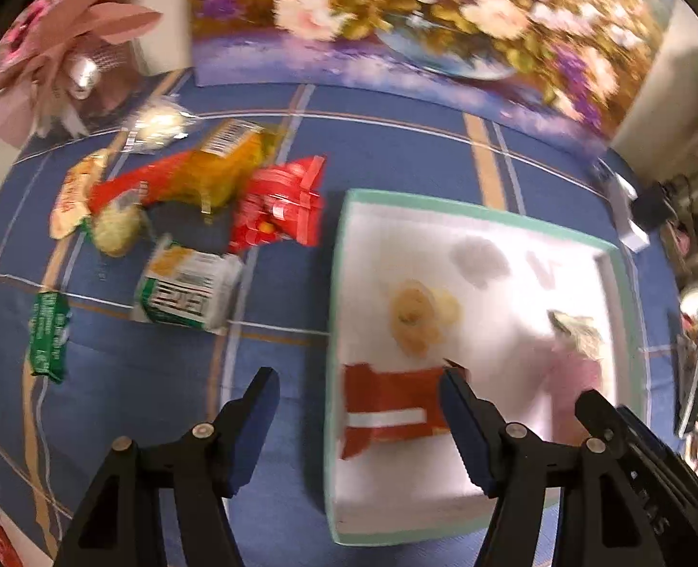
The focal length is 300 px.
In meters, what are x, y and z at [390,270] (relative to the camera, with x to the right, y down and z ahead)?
(0.030, -0.010, 0.214)

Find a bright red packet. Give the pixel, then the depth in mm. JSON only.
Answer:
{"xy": [281, 206], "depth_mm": 179}

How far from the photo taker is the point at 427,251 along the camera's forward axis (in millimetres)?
222

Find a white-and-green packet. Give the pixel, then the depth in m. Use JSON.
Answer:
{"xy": [190, 294], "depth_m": 0.169}

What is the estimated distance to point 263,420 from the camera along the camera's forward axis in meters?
0.087

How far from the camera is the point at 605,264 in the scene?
0.234 metres

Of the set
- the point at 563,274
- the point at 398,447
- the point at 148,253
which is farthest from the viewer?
the point at 563,274

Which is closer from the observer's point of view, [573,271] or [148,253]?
[148,253]

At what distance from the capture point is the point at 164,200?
8.58 inches

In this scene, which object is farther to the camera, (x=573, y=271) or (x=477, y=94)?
(x=477, y=94)

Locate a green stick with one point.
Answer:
(48,337)

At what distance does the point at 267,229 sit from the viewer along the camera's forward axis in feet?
0.667

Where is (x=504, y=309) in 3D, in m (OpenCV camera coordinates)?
(0.123, 0.019, 0.211)

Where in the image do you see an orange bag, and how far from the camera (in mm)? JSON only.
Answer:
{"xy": [213, 173], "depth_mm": 193}

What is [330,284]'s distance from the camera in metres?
0.209

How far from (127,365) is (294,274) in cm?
15.0

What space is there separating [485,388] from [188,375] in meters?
0.209

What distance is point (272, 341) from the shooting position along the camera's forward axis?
7.49 inches

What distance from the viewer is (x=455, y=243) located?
0.747 ft

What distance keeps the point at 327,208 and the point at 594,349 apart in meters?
0.260

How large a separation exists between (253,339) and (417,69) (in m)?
0.333
